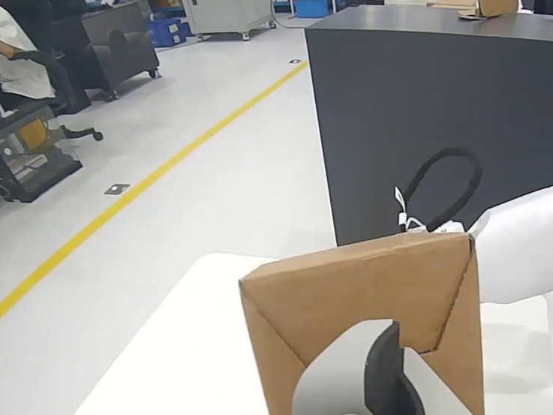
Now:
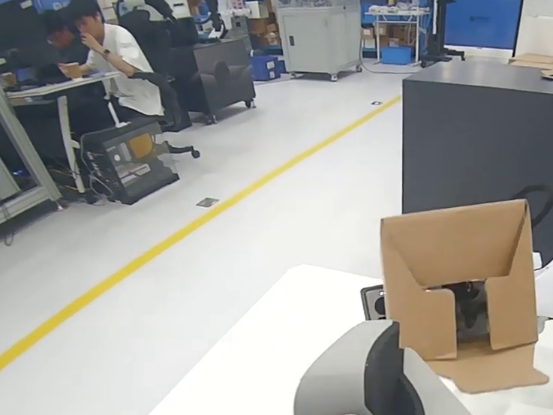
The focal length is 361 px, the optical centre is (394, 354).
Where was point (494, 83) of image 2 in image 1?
[412, 27]
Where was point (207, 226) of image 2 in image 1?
[120, 215]
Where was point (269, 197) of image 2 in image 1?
[187, 176]
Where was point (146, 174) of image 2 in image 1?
[44, 166]
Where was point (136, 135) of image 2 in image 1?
[26, 123]
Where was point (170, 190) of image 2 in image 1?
[74, 180]
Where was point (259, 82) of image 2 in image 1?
[162, 49]
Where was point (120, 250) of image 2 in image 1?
[24, 255]
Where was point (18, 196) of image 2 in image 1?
out of view
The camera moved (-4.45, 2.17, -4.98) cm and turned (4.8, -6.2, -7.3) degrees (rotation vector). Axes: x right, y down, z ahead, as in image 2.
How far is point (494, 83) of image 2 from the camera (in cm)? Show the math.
Match in image 1: (412, 27)
Lens distortion: too large to triangulate
Depth ≈ 87.2 cm
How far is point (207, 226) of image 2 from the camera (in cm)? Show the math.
Match in image 1: (120, 215)
Lens distortion: too large to triangulate
Depth ≈ 215.0 cm
